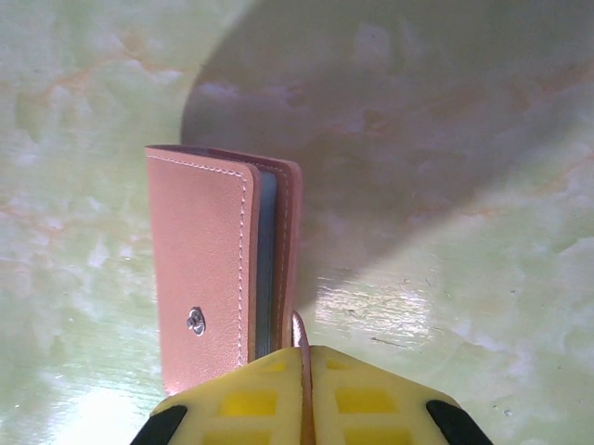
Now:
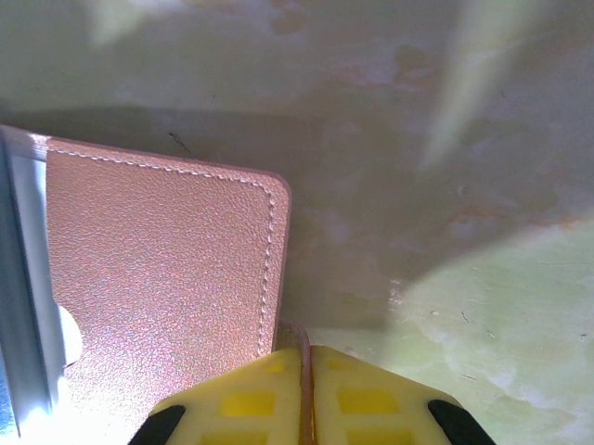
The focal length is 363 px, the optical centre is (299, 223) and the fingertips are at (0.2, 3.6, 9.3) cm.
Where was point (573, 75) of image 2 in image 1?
[472, 120]
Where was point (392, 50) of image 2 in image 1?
[361, 112]
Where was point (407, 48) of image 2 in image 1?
[370, 111]
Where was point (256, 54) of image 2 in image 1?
[279, 119]
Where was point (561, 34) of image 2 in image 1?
[461, 97]
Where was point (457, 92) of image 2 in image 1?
[403, 134]
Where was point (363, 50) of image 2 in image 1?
[343, 113]
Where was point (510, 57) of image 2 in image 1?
[433, 112]
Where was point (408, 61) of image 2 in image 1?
[371, 118]
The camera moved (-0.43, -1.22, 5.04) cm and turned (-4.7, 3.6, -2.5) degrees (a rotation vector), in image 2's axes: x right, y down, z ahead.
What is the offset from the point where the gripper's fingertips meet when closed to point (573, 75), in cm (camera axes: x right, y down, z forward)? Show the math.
Same point in image 1: (472, 120)
Lens distortion: small
Without the rotation = (472, 120) rotated by (4.7, -3.6, 2.5) degrees = (454, 98)
Parallax in x = 454 − 573 = -119 px
Pixels from centre = 454 − 299 = 155 px
Depth = (focal length × move right − pixels from centre × move ahead) ÷ parallax = (363 × (-0.43) − 155 × 5.04) ÷ (-119) = (-156.09 − 781.2) ÷ (-119) = -937.29 ÷ (-119) = 7.9 cm
Right of the camera = (x − centre x) × depth ÷ focal length = (573 − 299) × 7.9 ÷ 363 = 6.0 cm
Down from the camera = (y − centre y) × depth ÷ focal length = (75 − 223) × 7.9 ÷ 363 = -3.2 cm
From the fingertips = (right, down, depth) − fingertips = (6.0, -3.2, 7.9) − (0.2, 3.6, 9.3) = (5.8, -6.8, -1.4) cm
Would the fingertips close on that exact spot? no
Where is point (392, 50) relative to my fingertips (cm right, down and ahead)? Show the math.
Same point in image 1: (361, 112)
Lens distortion: small
Without the rotation = (361, 112) rotated by (4.7, -3.6, 2.5) degrees = (345, 82)
Parallax in x = 345 − 392 = -47 px
Pixels from centre = 345 − 299 = 46 px
Depth = (focal length × move right − pixels from centre × move ahead) ÷ parallax = (363 × (-0.43) − 46 × 5.04) ÷ (-47) = (-156.09 − 231.84) ÷ (-47) = -387.93 ÷ (-47) = 8.3 cm
Right of the camera = (x − centre x) × depth ÷ focal length = (392 − 299) × 8.3 ÷ 363 = 2.1 cm
Down from the camera = (y − centre y) × depth ÷ focal length = (50 − 223) × 8.3 ÷ 363 = -4.0 cm
From the fingertips = (right, down, depth) − fingertips = (2.1, -4.0, 8.3) − (0.2, 3.6, 9.3) = (1.9, -7.6, -1.0) cm
Would the fingertips close on that exact spot? no
